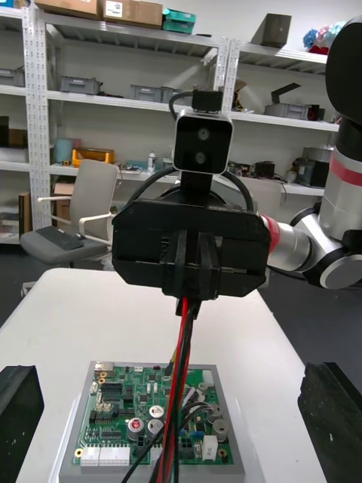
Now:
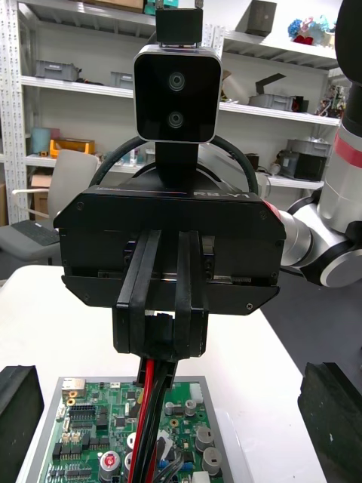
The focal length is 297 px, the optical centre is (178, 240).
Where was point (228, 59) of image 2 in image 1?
[244, 70]
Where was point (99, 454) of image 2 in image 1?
[126, 421]
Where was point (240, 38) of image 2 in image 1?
[256, 50]
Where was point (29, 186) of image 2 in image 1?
[52, 194]
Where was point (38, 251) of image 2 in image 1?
[60, 255]
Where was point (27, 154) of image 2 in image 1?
[51, 163]
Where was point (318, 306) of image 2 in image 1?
[334, 313]
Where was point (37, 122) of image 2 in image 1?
[60, 133]
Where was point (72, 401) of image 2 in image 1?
[103, 380]
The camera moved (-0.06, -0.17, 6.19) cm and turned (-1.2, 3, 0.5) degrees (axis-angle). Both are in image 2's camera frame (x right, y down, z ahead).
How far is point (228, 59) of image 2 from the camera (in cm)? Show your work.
Same point in image 1: (244, 70)
Lens distortion: small
Without the rotation = (244, 70) rotated by (1.2, -3, -0.5) degrees = (227, 63)
Disparity in y = 63 − 59 = 4 px, too small to triangulate
Estimated depth ≈ 254.3 cm
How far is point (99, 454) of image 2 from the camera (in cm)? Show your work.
Same point in image 1: (126, 421)
Lens distortion: too large to triangulate
Estimated depth ≈ 28.3 cm
